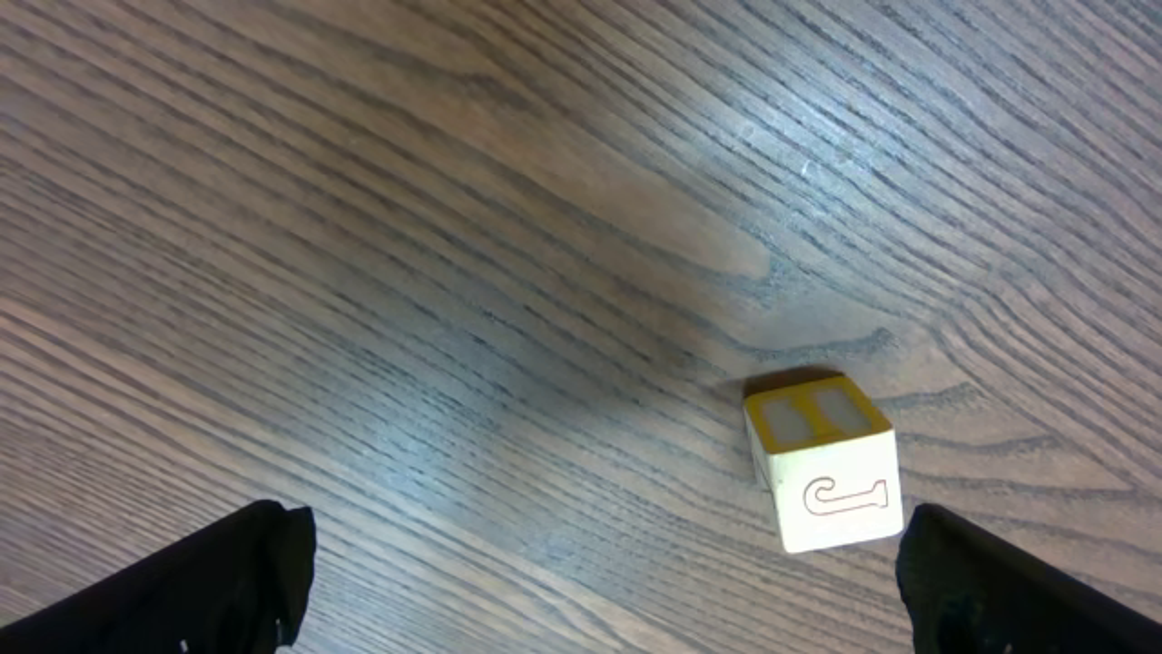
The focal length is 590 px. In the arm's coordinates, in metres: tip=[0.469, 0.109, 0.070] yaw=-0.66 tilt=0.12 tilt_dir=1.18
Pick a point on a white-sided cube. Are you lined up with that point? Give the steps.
White-sided cube: pixel (821, 433)
Where the gripper would land: (589, 360)
Offset right in the picture ~ 0.057 m
Offset up in the picture ~ -0.006 m
Picture right, in the arm's axes = (cos(yaw), sin(yaw)) = (cos(-0.66), sin(-0.66)) = (0.790, -0.613)
Picture up, in the arm's axes = (-sin(yaw), cos(yaw)) = (0.613, 0.790)
Move = offset right * picture right + offset up * picture up = 0.057 * (0.790, -0.613) + (-0.006) * (0.613, 0.790) = (0.041, -0.040) m
Target = tip + move = (0.469, 0.109) + (0.041, -0.040) = (0.510, 0.069) m
Distance to move = sqrt(0.041**2 + (-0.040)**2) = 0.057 m
Lined up (within 0.02 m)? 0.057 >= 0.02, so no
